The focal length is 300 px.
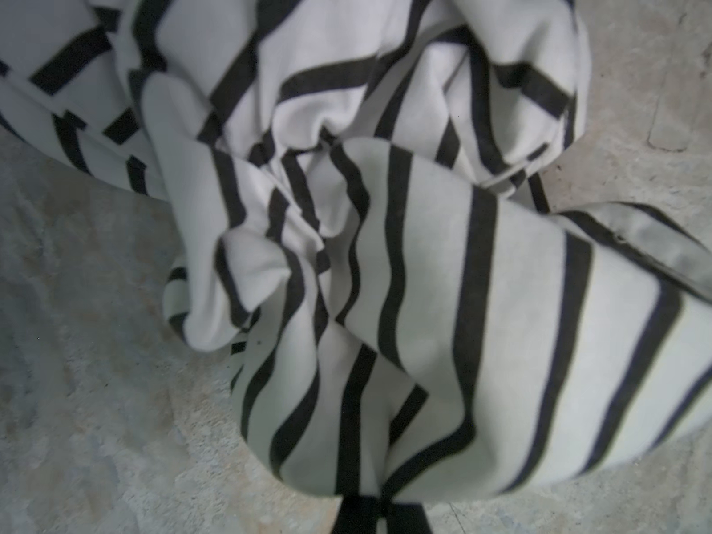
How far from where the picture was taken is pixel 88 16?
89mm

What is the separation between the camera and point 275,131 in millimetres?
91

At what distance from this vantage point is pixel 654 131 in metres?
0.123

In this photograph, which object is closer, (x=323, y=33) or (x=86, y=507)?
(x=323, y=33)

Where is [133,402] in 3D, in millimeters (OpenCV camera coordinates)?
(-107, 61, 151)

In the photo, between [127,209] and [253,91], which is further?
[127,209]

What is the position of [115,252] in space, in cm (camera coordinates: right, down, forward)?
(-10.5, -0.6, 13.9)

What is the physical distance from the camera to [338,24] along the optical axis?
0.246 ft

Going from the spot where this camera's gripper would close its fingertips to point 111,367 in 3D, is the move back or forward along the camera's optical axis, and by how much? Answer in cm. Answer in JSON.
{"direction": "forward", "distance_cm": 5.6}

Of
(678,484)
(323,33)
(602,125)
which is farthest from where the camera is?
(678,484)

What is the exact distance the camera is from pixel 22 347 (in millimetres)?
148

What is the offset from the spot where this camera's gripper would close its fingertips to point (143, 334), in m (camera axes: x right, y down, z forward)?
(-0.104, -0.023, 0.052)

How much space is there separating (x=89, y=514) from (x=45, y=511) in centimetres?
2.2

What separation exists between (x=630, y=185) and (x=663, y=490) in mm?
159

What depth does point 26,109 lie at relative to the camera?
0.104 m

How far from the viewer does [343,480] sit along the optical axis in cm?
7.5

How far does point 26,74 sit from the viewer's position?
93 millimetres

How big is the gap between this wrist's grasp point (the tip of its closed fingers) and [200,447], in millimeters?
108

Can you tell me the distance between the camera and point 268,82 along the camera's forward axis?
7.9 cm

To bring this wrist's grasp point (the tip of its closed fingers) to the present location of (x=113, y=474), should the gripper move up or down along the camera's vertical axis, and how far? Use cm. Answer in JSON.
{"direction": "down", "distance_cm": 4.5}

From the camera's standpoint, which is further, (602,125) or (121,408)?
(121,408)

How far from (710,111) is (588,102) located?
5.5 cm

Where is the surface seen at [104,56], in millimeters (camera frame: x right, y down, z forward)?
(-72, -56, 92)

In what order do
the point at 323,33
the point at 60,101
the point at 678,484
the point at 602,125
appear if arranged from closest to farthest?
1. the point at 323,33
2. the point at 60,101
3. the point at 602,125
4. the point at 678,484

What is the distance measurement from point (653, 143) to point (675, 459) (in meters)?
0.156

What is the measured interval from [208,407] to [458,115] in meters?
0.160

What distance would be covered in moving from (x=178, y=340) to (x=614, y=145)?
21.2 centimetres
